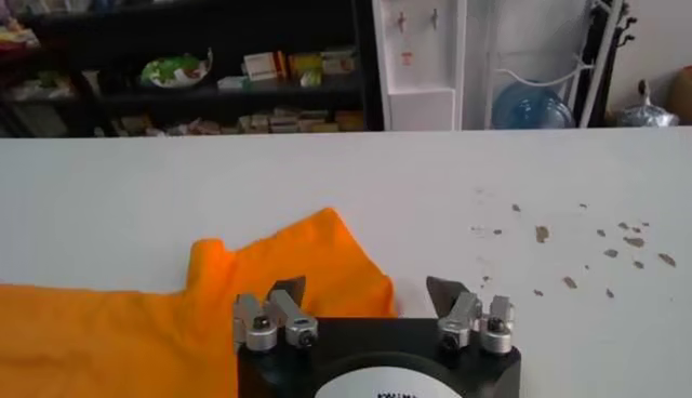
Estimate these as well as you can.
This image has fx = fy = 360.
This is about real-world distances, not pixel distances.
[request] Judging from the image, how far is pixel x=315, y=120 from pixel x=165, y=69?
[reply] about 0.73m
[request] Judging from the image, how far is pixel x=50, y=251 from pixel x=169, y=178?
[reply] about 0.13m
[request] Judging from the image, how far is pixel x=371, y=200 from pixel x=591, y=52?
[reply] about 1.48m
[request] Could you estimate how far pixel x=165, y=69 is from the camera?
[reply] about 1.63m
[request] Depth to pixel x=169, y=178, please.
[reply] about 0.40m
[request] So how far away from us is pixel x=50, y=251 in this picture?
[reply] about 0.33m
